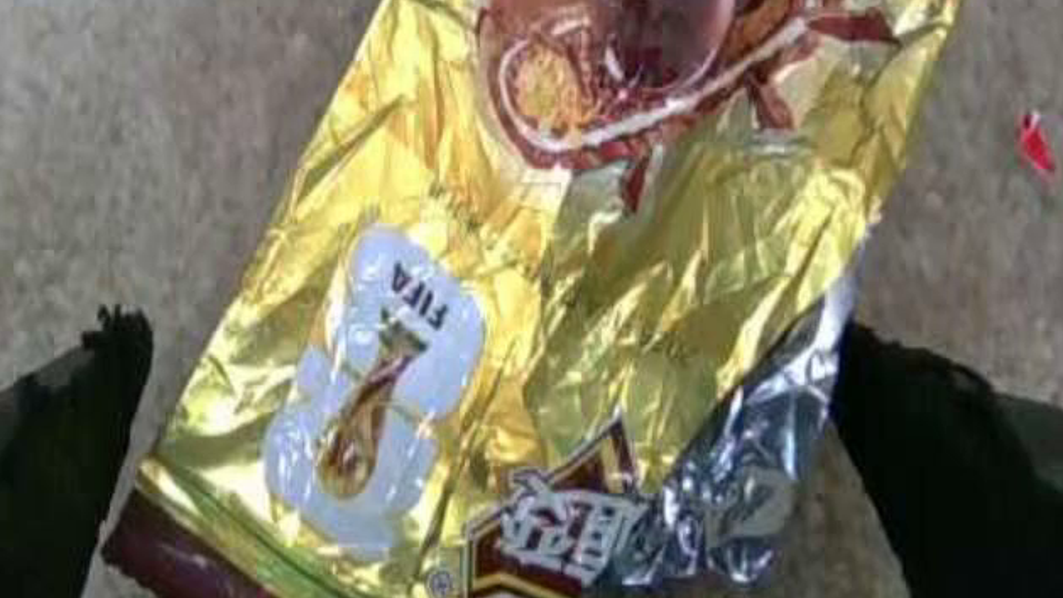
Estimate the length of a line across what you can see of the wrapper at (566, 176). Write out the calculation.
Physical size ≈ 6.9 cm
Edge pixels: (350, 68), (843, 316)
Apparent size = √((843 - 350)² + (316 - 68)²) = 552 px
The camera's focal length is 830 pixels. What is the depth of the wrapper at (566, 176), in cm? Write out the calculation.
Depth = focal length · physical size / apparent size = 830 · 6.9 / 552 = 10.4 cm
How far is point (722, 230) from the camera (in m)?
0.11
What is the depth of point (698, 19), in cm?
11.5
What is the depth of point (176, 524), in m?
0.10
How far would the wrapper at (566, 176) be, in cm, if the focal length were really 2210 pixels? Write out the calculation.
Depth = focal length · physical size / apparent size = 2210 · 6.9 / 552 = 27.6 cm
